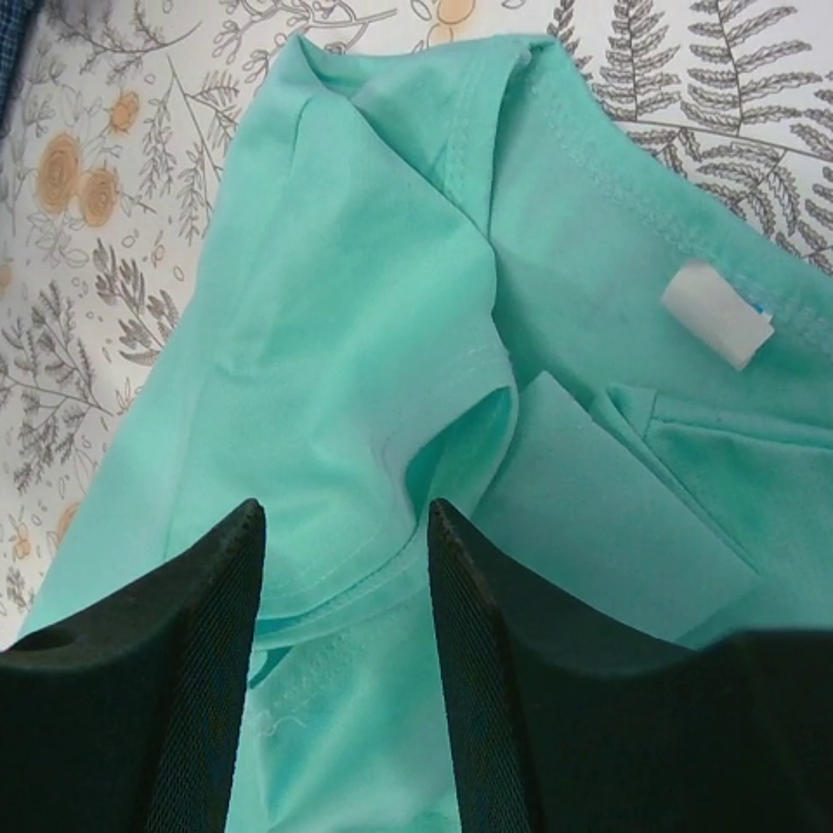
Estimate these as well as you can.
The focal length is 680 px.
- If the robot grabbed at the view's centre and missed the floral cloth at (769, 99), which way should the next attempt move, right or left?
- right
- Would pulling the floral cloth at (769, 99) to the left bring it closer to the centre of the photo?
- yes
